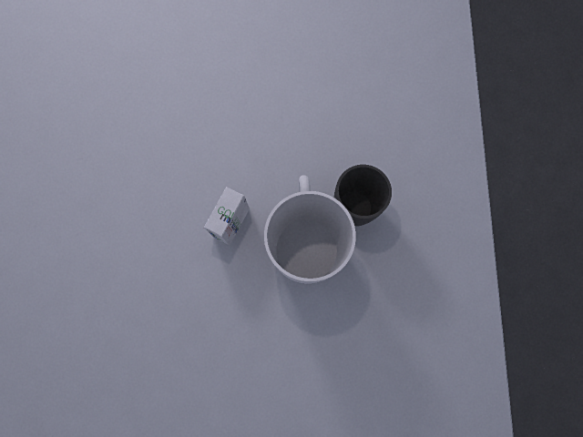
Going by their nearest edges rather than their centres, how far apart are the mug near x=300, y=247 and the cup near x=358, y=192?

6mm.

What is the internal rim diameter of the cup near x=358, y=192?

50mm.

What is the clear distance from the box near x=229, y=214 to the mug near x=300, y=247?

40mm.

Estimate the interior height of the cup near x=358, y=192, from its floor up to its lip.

76mm.

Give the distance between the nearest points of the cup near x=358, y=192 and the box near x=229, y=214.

93mm.

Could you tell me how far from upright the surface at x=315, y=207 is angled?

3°.

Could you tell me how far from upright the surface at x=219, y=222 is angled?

90°.

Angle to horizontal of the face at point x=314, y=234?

0°.

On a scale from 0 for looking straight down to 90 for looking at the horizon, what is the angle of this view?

11°.

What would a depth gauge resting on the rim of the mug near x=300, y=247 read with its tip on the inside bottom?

105mm.

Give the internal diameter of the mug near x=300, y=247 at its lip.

78mm.

